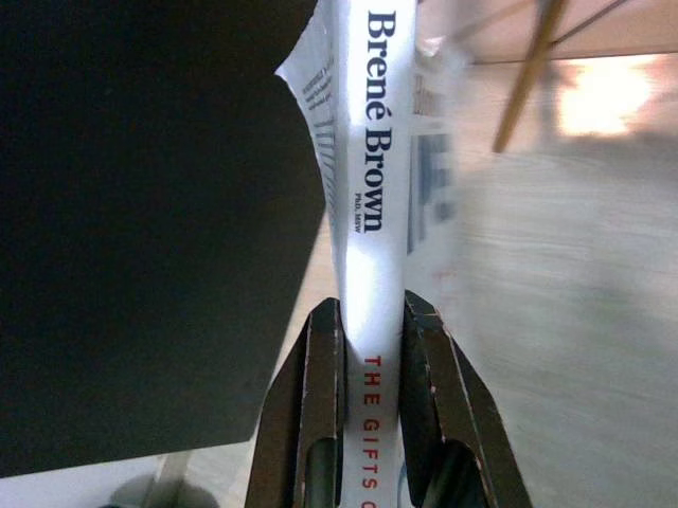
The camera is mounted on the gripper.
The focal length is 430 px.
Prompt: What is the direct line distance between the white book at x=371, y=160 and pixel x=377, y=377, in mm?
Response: approx 45 millimetres

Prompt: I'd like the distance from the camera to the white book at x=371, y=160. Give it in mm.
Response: The depth is 79 millimetres.

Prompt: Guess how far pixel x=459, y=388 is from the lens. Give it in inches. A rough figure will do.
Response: Somewhere near 3 inches.

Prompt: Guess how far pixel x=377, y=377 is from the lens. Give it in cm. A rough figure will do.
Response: Looks like 9 centimetres.

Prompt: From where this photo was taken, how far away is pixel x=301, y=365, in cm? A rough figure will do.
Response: It's 8 centimetres away.

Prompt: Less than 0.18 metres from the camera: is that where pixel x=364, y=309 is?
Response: yes

